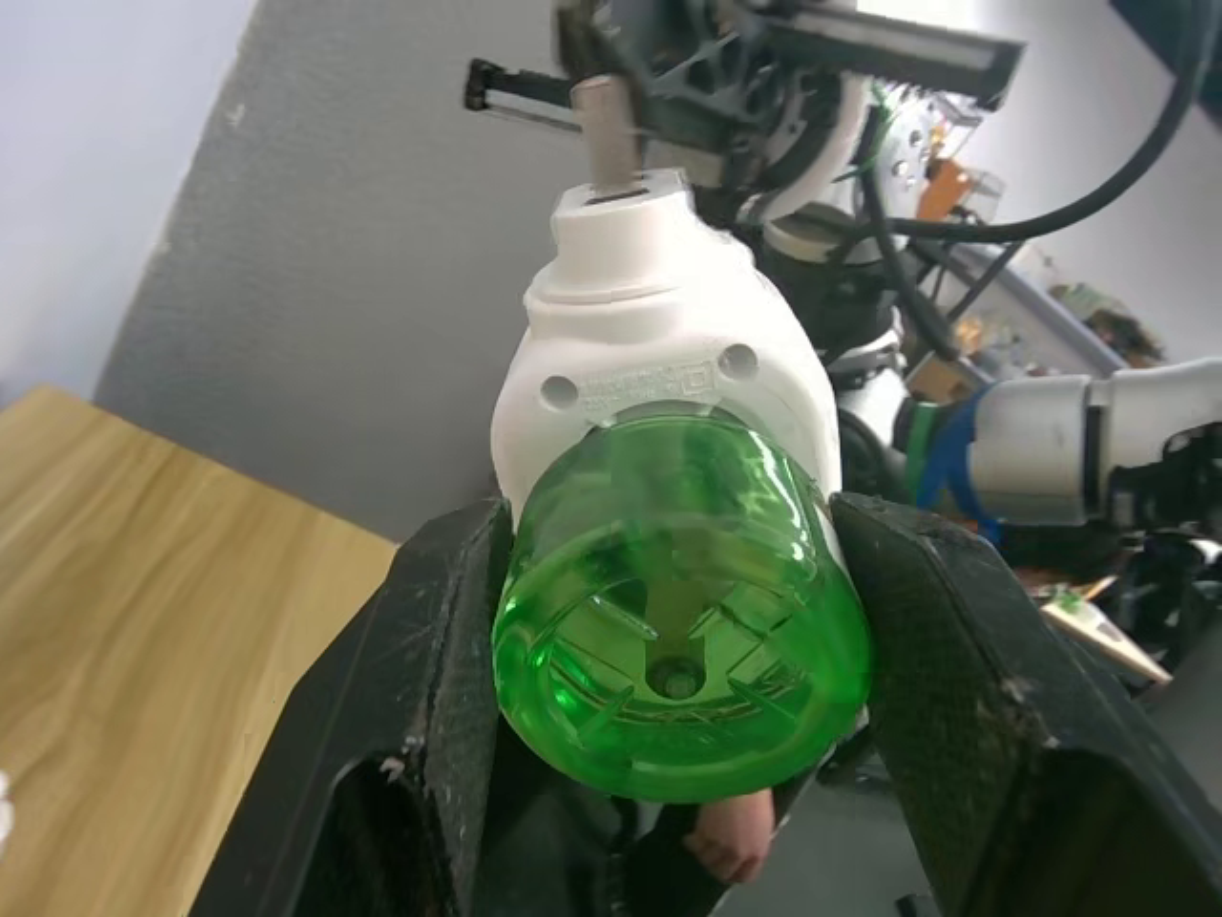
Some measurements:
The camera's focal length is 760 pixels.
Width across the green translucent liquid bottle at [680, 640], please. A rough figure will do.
approximately 4 cm
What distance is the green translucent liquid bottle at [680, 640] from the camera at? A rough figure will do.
approximately 9 cm
